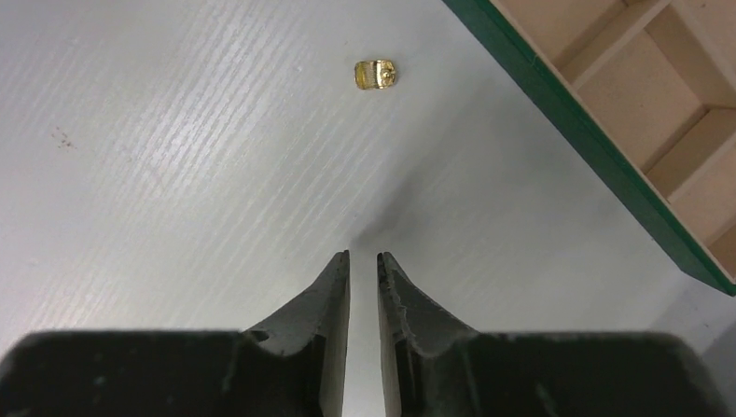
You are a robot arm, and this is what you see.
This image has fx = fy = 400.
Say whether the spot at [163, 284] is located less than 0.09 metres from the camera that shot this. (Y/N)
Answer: N
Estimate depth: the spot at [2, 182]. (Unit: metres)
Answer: About 0.147 metres
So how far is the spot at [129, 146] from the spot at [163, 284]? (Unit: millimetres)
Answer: About 55 millimetres
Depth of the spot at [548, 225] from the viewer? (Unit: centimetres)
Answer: About 15.9 centimetres
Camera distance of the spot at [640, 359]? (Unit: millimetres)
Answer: About 32 millimetres
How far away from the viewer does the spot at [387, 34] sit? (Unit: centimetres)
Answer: About 13.9 centimetres
